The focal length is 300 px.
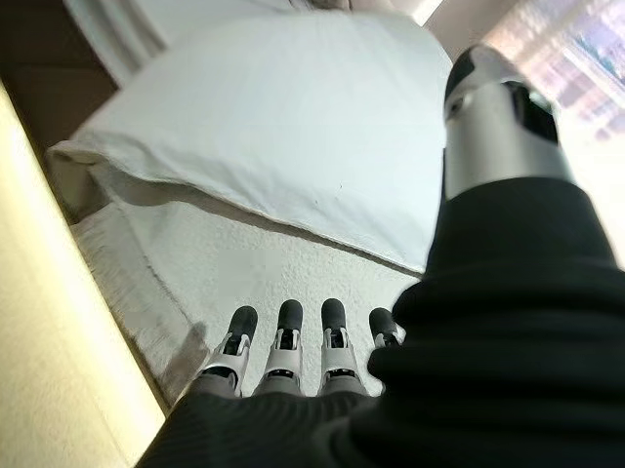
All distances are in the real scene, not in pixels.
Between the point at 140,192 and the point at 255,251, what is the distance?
164 mm

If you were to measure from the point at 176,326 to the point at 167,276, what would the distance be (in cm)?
5.7

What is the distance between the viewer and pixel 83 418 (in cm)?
41.8

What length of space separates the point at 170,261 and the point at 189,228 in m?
0.045

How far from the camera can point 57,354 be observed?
438 millimetres

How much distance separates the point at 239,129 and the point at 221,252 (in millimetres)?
149

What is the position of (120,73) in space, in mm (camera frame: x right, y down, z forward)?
(-350, -315, 574)

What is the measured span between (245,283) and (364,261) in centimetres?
14.1

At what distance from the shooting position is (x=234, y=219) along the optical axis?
364mm

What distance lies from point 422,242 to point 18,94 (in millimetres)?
648

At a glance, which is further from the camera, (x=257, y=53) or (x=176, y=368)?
(x=257, y=53)

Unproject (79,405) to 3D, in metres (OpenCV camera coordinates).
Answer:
(-0.314, 0.233, 0.423)

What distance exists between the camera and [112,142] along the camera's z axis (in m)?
0.340

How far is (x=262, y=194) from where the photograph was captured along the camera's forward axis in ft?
1.112

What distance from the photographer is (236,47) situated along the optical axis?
437mm

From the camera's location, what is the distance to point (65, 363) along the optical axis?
0.438 meters

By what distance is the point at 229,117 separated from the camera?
0.366 m

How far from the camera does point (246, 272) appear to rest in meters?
0.348

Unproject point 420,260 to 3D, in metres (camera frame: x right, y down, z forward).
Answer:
(0.143, 0.028, 0.372)

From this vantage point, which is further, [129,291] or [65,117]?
[65,117]
